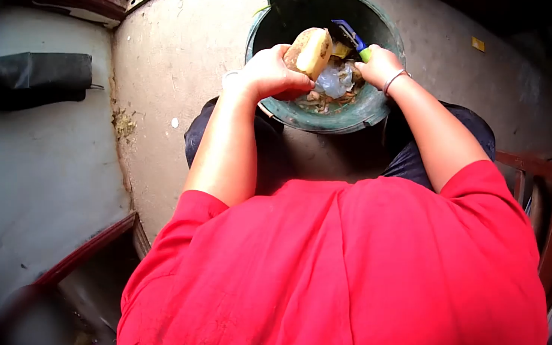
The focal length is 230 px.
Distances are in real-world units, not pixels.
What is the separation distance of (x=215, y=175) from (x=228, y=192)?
25mm

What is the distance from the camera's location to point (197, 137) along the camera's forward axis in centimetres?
33.1

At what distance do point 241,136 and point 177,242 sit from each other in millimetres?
147

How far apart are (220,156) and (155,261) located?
13.9 cm

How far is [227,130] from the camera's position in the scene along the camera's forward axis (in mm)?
276

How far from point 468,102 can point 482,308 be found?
2.940 ft

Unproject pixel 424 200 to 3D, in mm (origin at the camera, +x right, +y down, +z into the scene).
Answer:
(148, 29, 196)

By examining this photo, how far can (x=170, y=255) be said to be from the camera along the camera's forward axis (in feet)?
0.625

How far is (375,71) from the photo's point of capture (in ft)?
1.083

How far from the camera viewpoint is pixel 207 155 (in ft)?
0.903

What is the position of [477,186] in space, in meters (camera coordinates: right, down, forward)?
(0.240, 0.019, 0.199)

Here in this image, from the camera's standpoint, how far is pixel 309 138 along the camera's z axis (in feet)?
2.514

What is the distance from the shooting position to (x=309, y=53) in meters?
0.316

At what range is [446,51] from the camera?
2.012 feet

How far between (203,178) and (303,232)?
0.448 ft

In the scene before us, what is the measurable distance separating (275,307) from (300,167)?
0.670 meters

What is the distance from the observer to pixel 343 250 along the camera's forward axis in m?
0.175

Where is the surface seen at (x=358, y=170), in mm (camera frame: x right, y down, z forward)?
(296, -5, 793)
